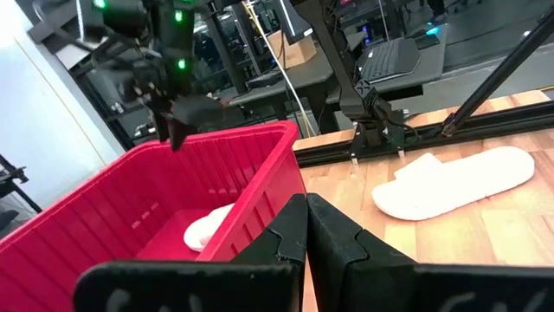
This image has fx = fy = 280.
Q1. The spot at pixel x=41, y=120 and the spot at pixel x=248, y=94: which of them is farther from the lens? Return JSON.
A1. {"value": "spot at pixel x=41, y=120"}

Q2. If I'm looking through this camera, how far away is the spot at pixel x=15, y=145? (Unit: centimeters) Return JSON.
A2. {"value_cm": 358.9}

Q3. Depth of the spot at pixel x=483, y=174 from the viewer? (Unit: centimeters) Return JSON.
A3. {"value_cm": 49.4}

Q4. Along the viewing direction, how far away is the spot at pixel x=46, y=214? (Unit: centimeters) Return JSON.
A4. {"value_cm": 50.3}

Q5. What is the Euclidean distance between the spot at pixel x=46, y=214 and the spot at pixel x=15, y=145? (Unit: centimeters) Return JSON.
A5. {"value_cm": 431.1}

Q6. Checking: how far is the spot at pixel x=228, y=42 from the spot at pixel x=483, y=174? (Unit: centimeters) Return JSON.
A6. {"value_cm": 103.0}

Q7. Estimate the real-world distance between the spot at pixel x=41, y=120 and the spot at pixel x=248, y=94. (Unit: centimeters) Return JSON.
A7. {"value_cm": 417.4}

Q8. Which has the larger depth value, the spot at pixel x=308, y=281 or the spot at pixel x=228, y=42? Return JSON.
A8. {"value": "spot at pixel x=228, y=42"}

